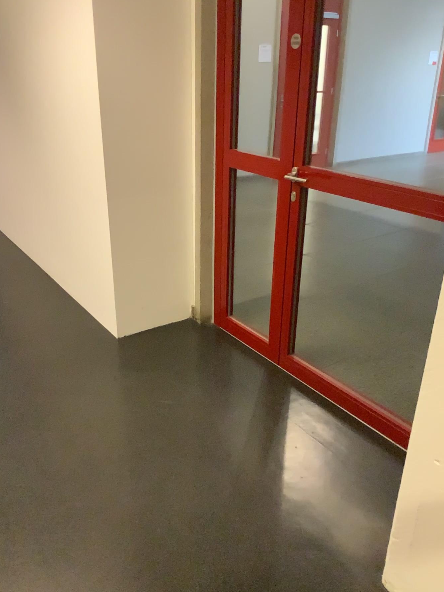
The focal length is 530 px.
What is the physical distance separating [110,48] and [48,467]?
76.6 inches

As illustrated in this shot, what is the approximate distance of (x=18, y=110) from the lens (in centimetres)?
371

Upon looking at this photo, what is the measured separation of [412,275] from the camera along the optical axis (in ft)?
13.8

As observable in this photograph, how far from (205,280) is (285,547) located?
179 centimetres

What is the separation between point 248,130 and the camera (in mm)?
3255

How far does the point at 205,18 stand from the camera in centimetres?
274

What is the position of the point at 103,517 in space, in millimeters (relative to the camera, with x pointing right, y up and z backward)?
(-431, -802, -1914)

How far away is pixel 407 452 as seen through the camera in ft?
4.85

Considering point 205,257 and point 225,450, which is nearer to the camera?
point 225,450

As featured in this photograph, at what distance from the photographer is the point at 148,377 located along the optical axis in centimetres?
280

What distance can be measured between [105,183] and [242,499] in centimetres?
170

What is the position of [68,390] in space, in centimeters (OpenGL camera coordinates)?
(-78, -48, -266)

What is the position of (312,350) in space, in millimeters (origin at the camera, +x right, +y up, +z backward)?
(524, -313, -3060)

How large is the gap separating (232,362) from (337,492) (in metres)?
1.05

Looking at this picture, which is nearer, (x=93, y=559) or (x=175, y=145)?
(x=93, y=559)

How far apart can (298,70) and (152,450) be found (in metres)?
1.74

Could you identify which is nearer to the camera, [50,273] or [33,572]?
[33,572]

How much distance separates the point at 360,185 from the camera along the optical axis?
88.0 inches

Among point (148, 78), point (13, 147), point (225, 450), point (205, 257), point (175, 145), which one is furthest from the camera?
point (13, 147)

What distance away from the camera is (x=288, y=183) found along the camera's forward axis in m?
2.46

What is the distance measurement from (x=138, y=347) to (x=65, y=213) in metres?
1.03

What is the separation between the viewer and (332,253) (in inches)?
182

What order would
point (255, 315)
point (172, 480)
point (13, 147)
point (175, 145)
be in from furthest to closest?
point (13, 147)
point (255, 315)
point (175, 145)
point (172, 480)
